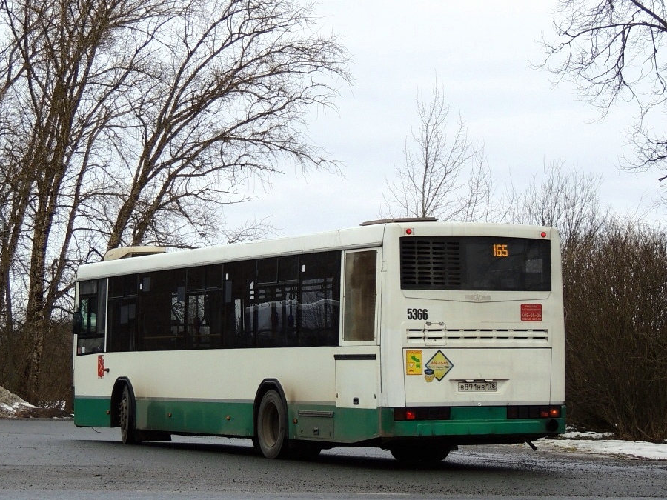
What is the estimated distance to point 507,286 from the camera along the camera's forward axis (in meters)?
16.2

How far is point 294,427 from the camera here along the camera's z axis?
56.5 feet

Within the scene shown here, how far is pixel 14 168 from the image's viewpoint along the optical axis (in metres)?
37.0

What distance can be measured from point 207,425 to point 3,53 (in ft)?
74.9

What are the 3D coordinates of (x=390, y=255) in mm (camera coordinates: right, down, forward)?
(653, 59, 15697)

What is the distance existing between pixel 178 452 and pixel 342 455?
239 centimetres

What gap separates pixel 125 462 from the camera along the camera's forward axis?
1696 cm

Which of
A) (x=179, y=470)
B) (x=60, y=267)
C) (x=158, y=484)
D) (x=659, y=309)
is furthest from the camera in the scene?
(x=60, y=267)

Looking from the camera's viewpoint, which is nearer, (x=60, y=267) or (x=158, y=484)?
(x=158, y=484)

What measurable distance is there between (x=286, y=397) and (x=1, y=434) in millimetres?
9875

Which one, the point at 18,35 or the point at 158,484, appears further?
the point at 18,35

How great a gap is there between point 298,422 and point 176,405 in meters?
3.69

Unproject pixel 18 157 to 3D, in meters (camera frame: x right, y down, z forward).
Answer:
(-8.53, -2.51, 37.14)

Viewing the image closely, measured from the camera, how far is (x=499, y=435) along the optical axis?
15.8 meters

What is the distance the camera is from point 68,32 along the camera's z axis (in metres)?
37.9

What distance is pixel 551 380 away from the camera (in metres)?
16.1

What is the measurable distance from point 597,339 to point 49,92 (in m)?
21.7

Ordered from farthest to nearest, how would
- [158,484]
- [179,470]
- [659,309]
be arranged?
[659,309]
[179,470]
[158,484]

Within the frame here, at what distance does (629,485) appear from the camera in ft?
45.4

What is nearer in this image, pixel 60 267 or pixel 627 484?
pixel 627 484

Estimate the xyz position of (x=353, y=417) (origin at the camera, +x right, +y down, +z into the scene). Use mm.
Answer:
(226, 1934, 15920)

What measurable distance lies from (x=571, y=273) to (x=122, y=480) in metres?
11.3

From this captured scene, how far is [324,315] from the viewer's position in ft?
54.7
